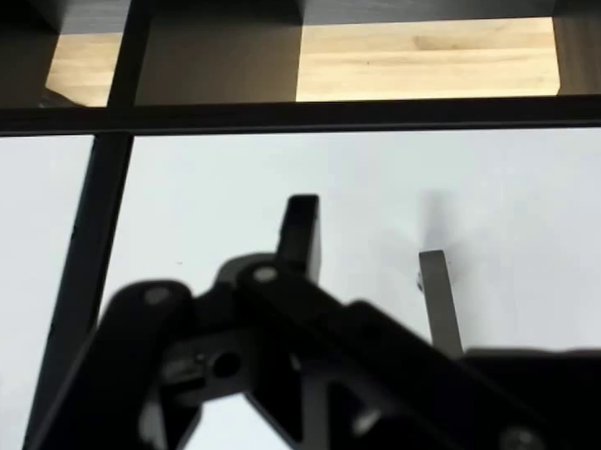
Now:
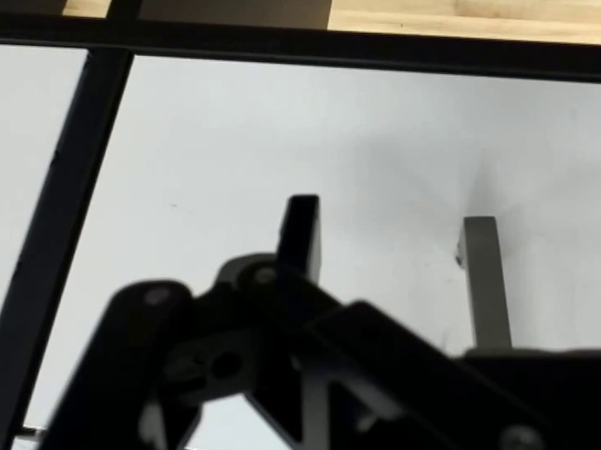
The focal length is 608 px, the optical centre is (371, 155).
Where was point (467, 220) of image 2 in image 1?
[422, 254]
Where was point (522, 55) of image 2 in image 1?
[460, 111]
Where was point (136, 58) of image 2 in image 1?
[136, 139]
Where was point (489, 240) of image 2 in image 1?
[441, 270]
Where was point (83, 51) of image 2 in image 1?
[89, 137]
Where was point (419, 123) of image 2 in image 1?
[379, 175]
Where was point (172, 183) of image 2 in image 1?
[177, 244]
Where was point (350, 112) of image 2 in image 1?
[321, 170]
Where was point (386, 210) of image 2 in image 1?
[358, 251]
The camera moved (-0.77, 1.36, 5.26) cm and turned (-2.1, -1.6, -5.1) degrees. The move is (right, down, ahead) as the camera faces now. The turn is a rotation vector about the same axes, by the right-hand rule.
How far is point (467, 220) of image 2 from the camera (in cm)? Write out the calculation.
In image 1: (422, 254)
Lens distortion: small
With the camera's turn undone = (422, 254) rotated by (2.1, 1.6, 5.1) degrees = (431, 236)
Shift in x = 431 - 467 = -36 px
Pixels from centre = 431 - 371 = 60 px
Depth = (focal length * move right - pixels from centre * move ahead) / shift = (608 * (-0.77) - 60 * 5.26) / (-36) = (-468.16 - 315.6) / (-36) = -783.76 / (-36) = 21.8 cm
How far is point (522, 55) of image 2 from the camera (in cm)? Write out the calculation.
In image 1: (460, 111)
Lens distortion: small
With the camera's turn undone = (460, 111) rotated by (2.1, 1.6, 5.1) degrees = (482, 97)
Shift in y = 97 - 55 = 42 px
Pixels from centre = 97 - 155 = -58 px
Depth = (focal length * move down - pixels from centre * move ahead) / shift = (608 * 1.36 - (-58) * 5.26) / 42 = (826.88 - (-305.08)) / 42 = 1131.96 / 42 = 27.0 cm
